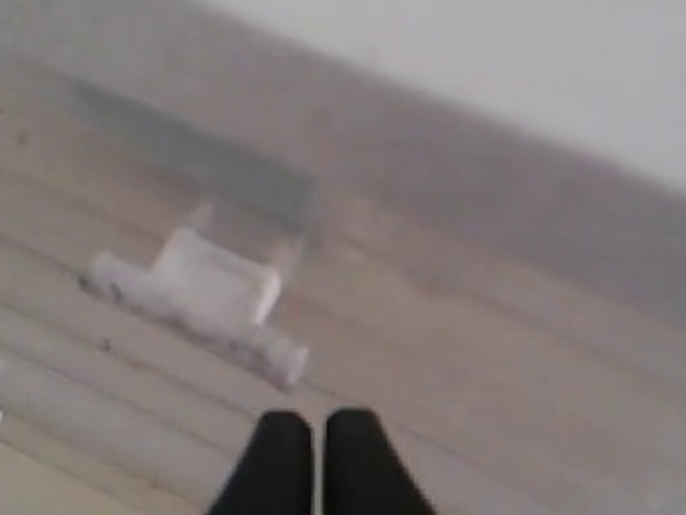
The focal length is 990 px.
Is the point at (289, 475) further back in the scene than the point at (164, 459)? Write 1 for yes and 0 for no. 0
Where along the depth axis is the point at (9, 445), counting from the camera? 11.6 inches
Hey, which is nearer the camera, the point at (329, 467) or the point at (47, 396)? the point at (329, 467)
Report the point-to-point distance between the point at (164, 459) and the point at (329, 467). 7.9 inches
